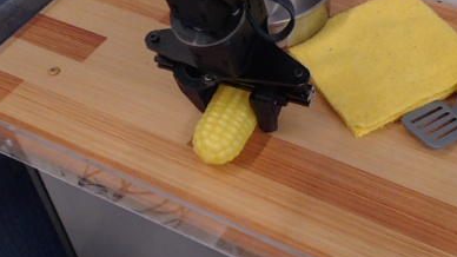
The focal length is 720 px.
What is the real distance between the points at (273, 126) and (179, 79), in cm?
6.5
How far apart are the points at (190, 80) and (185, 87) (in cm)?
0.9
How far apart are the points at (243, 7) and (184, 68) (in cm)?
8.4
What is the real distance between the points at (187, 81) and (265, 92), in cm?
4.9
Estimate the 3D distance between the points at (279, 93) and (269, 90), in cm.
0.7
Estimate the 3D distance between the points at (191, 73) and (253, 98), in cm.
4.3
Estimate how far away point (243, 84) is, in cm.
42.6
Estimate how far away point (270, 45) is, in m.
0.414
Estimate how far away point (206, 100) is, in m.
0.460
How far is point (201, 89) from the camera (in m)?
0.448
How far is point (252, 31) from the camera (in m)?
0.408
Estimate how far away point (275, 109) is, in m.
0.421
